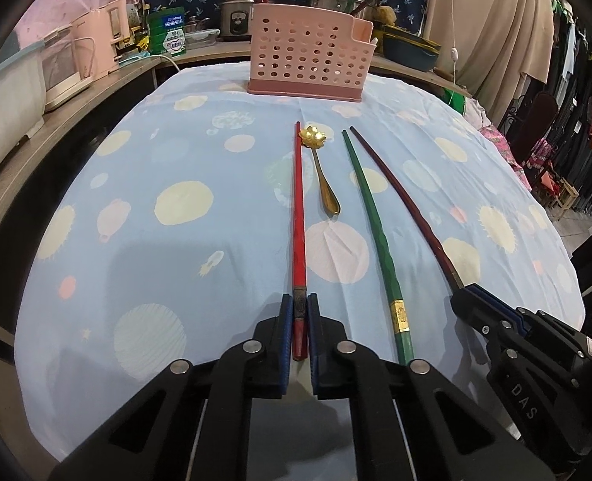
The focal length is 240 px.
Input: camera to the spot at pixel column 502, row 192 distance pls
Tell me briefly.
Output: Maybe 22.8 centimeters.
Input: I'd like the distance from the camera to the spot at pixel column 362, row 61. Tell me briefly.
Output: Roughly 27.6 centimeters.
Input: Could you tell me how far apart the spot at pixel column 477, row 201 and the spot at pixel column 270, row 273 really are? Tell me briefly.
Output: approx 23.6 centimeters
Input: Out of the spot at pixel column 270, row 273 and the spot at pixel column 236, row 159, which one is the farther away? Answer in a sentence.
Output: The spot at pixel column 236, row 159 is further.
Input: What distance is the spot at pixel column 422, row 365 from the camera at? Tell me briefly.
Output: 5.9 centimeters, roughly.
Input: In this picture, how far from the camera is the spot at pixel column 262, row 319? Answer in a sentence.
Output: It's 12.2 centimeters away.
